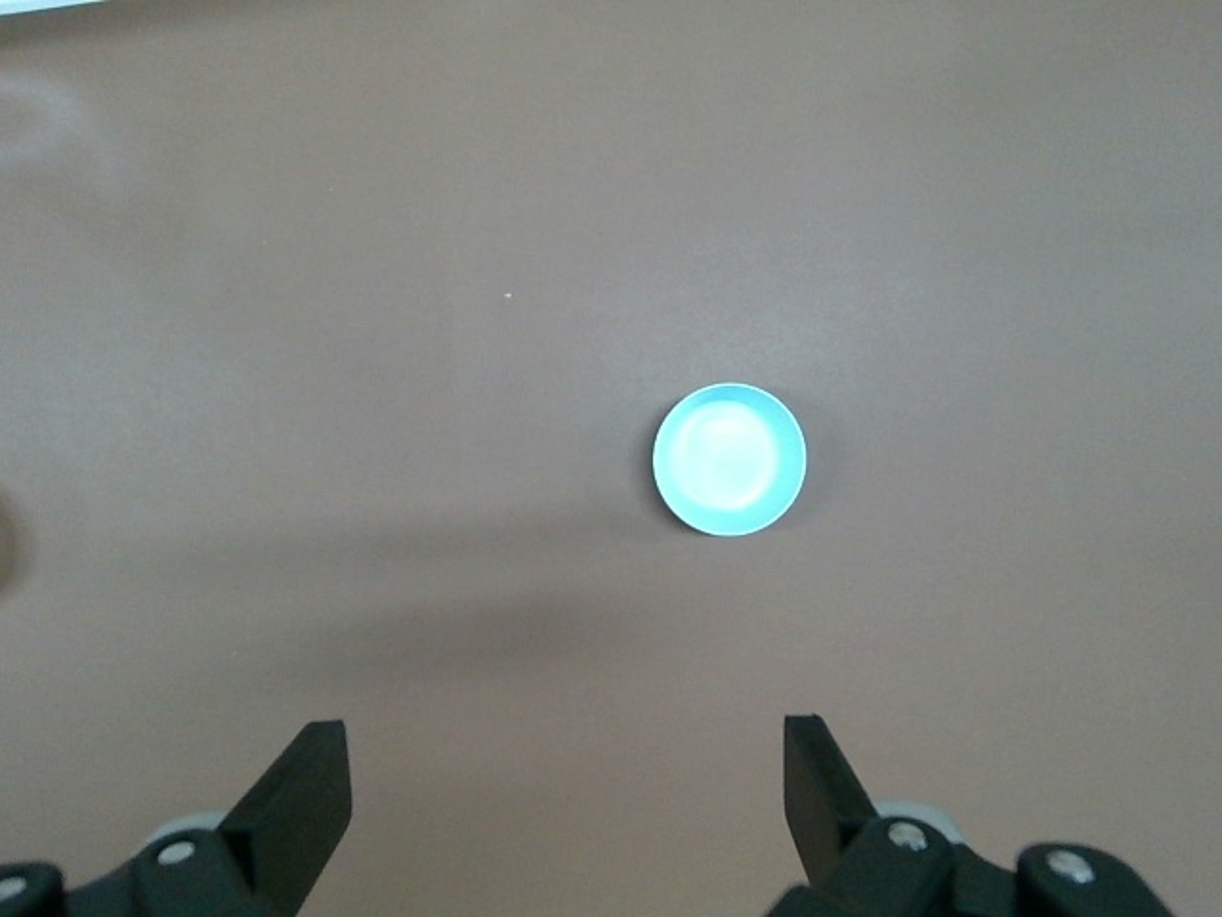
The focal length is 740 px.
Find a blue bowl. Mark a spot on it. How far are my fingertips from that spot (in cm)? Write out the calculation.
Where the fingertips would meet: pixel (567, 730), depth ≈ 16.4 cm
Blue bowl: pixel (728, 447), depth ≈ 61.7 cm
Ahead = object depth − fingertip depth = 61.7 − 16.4 = 45.3 cm
Right of the fingertips ≈ 10.5 cm
Down from the fingertips ≈ -7.1 cm
Total distance = √(ahead² + right² + down²) = √(45.3² + 10.5² + (-7.1)²) = 47.0 cm
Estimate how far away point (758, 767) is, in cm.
64.1
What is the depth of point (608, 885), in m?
0.652
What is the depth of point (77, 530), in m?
0.644
